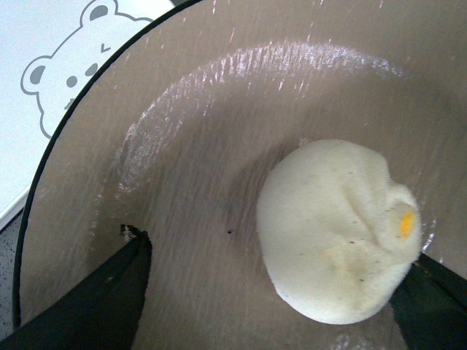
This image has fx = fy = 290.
Query: To head to the plate at (182, 146), should the bun move down or up in the image?
Result: Up.
Query: Toward which side of the image, left or right, must the bun move to be horizontally centred?
Result: Left.
Query: To put the bun where the plate at (182, 146) is, should it go right or left in the photo?
Result: Left.
Query: in terms of distance from the camera, is the plate at (182, 146) farther or closer than the bun?
Result: Farther.
